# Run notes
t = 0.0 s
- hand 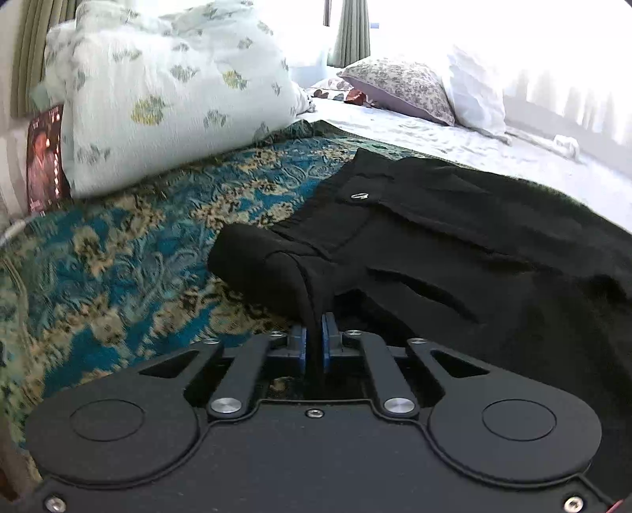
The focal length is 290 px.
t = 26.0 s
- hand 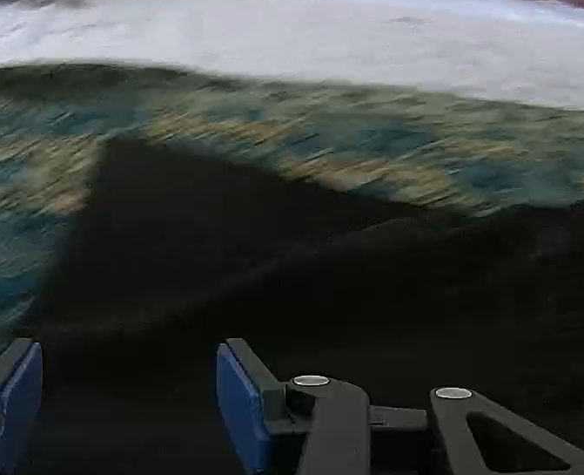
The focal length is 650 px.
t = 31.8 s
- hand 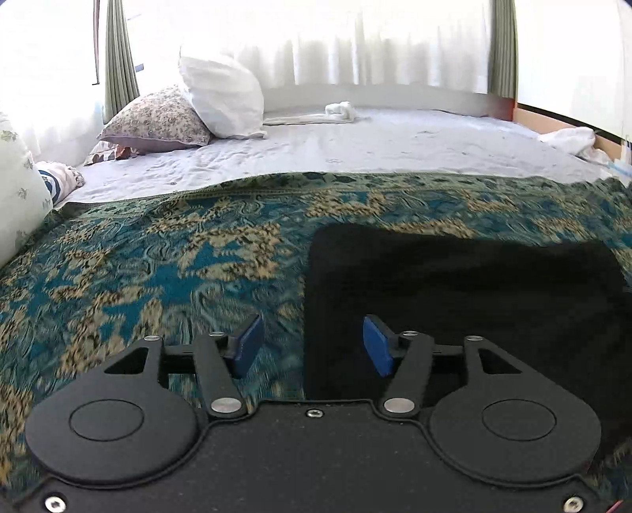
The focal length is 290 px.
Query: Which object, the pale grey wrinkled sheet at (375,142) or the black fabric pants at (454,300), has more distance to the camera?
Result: pale grey wrinkled sheet
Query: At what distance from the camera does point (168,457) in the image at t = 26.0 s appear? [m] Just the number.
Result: 0.194
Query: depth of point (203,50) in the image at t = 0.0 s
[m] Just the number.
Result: 0.374
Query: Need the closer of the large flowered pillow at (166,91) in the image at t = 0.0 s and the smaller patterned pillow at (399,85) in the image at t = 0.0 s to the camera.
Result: large flowered pillow
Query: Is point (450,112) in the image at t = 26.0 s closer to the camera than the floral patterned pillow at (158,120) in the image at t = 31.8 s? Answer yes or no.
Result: yes
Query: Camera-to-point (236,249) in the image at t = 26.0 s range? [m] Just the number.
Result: 0.312
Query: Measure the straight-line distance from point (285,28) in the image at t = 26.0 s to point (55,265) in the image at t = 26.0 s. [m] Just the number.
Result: 0.652
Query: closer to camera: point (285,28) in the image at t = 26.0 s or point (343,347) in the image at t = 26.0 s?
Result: point (343,347) in the image at t = 26.0 s
